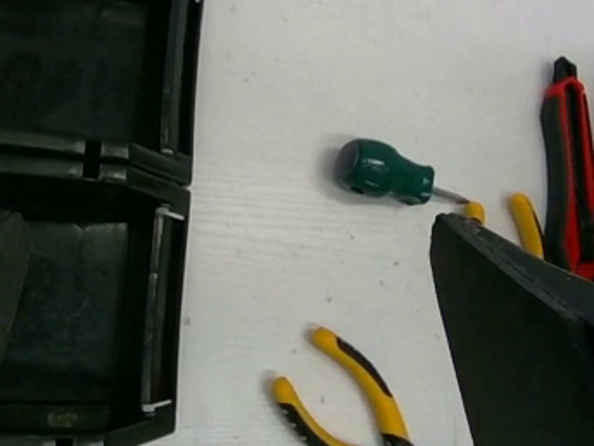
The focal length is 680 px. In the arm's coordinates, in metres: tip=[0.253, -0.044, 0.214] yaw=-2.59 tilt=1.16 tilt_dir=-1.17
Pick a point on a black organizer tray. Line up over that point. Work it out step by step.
Black organizer tray: at (85, 386)
Going straight down, the gripper lands at: (105, 281)
Gap right in the picture ≈ -0.006 m
Gap up in the picture ≈ -0.052 m
Picture right, in the arm's axes = (cos(yaw), sin(yaw)) = (cos(-2.59), sin(-2.59)) = (-0.852, -0.524)
Picture up, in the arm's axes = (-sin(yaw), cos(yaw)) = (0.524, -0.852)
Move = gap right · picture right + gap up · picture up = -0.006 · (-0.852, -0.524) + (-0.052) · (0.524, -0.852) = (-0.022, 0.047) m
Target = tip + move = (0.253, -0.044) + (-0.022, 0.047) = (0.231, 0.003) m
Distance to move = √((-0.022)² + 0.047²) = 0.052 m
Lined up before the move (within 0.02 m)? 0.052 ≥ 0.02, so no
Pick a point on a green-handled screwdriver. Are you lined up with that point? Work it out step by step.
Green-handled screwdriver: at (370, 168)
Going straight down, the gripper lands at: (105, 281)
Gap right in the picture ≈ 0.143 m
Gap up in the picture ≈ 0.064 m
Picture right, in the arm's axes = (cos(yaw), sin(yaw)) = (cos(-2.59), sin(-2.59)) = (-0.852, -0.524)
Picture up, in the arm's axes = (-sin(yaw), cos(yaw)) = (0.524, -0.852)
Move = gap right · picture right + gap up · picture up = 0.143 · (-0.852, -0.524) + 0.064 · (0.524, -0.852) = (-0.088, -0.129) m
Target = tip + move = (0.253, -0.044) + (-0.088, -0.129) = (0.165, -0.173) m
Distance to move = √((-0.088)² + (-0.129)²) = 0.156 m
Lined up (within 0.02 m)? 0.156 ≥ 0.02, so no
